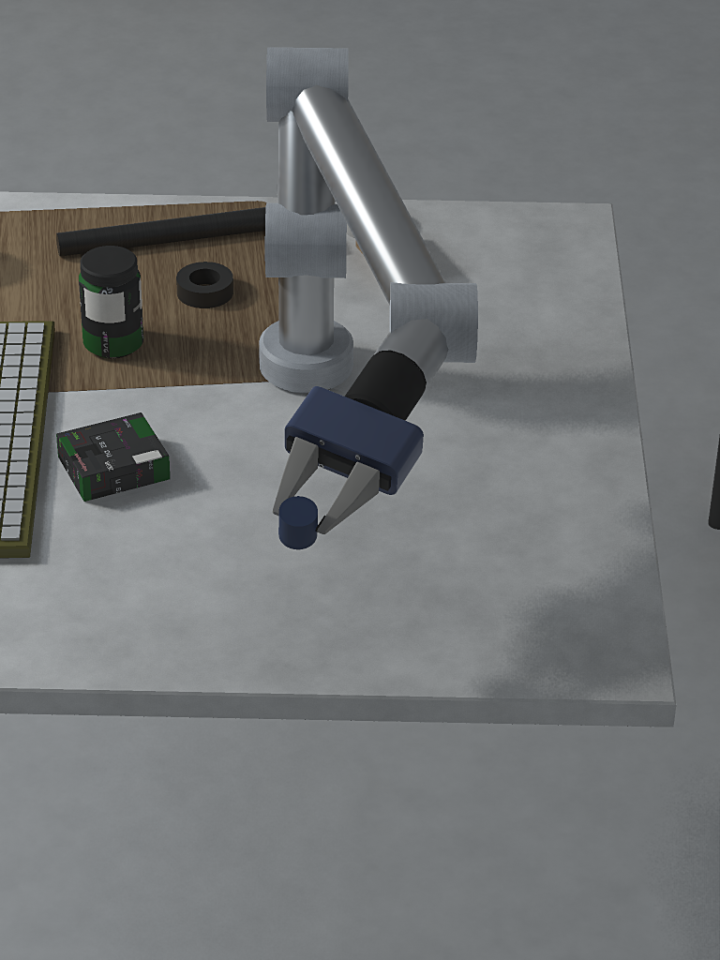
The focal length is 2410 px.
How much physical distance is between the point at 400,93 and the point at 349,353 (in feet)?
7.627

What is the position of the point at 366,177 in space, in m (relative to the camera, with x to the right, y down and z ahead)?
(0.006, -0.276, 2.202)

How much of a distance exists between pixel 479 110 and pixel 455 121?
64 millimetres

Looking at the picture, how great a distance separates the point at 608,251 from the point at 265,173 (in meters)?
1.868

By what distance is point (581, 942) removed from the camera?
294.1 centimetres

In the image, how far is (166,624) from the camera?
82.19 inches

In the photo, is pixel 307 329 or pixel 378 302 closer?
pixel 307 329

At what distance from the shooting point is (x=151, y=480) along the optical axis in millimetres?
2238

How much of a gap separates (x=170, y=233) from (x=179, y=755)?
89.0 cm

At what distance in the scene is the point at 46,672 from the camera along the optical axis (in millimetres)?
2038

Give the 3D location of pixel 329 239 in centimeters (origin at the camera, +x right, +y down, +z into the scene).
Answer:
(-2.9, -22.6, 226.4)

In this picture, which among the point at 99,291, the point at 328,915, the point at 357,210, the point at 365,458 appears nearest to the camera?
the point at 365,458

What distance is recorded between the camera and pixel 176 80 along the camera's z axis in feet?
15.178

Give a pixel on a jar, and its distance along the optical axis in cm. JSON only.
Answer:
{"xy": [111, 302], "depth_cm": 235.1}

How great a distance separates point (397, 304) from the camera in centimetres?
212.3

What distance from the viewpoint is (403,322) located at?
2.120m

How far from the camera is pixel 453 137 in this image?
4.469 meters

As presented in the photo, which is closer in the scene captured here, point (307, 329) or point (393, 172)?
point (307, 329)
